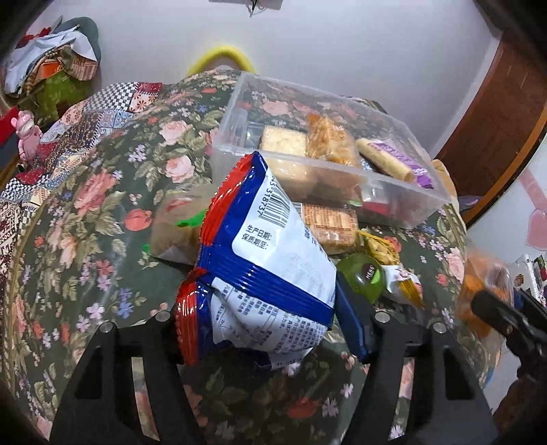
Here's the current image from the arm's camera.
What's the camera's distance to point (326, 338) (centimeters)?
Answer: 13.5
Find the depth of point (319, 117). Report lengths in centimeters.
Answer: 19.4
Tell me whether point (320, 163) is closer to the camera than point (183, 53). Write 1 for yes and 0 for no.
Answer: 1
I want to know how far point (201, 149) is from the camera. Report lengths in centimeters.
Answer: 22.6
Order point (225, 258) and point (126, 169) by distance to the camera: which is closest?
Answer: point (225, 258)
